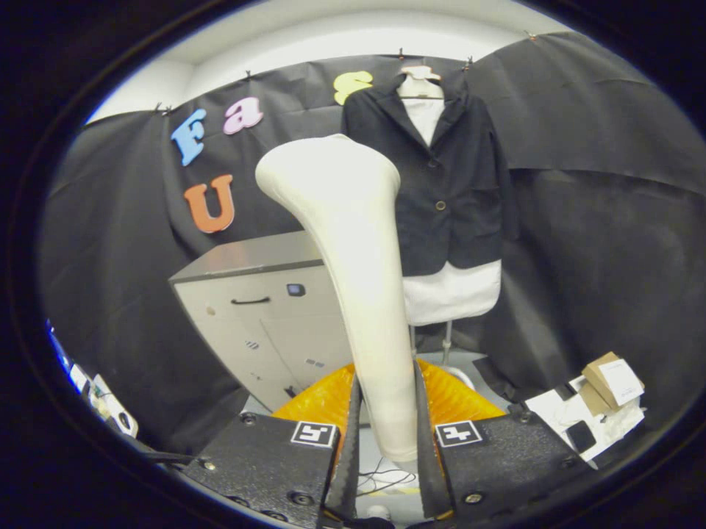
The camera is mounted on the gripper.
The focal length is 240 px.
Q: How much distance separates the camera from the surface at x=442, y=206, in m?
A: About 0.30 m.
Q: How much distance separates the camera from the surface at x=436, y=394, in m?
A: About 0.09 m.
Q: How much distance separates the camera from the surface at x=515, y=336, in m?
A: About 0.54 m.
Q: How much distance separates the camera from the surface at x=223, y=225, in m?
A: About 0.80 m.
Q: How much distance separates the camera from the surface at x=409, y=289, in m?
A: About 0.32 m.
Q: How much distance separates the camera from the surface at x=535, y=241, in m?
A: About 0.50 m.
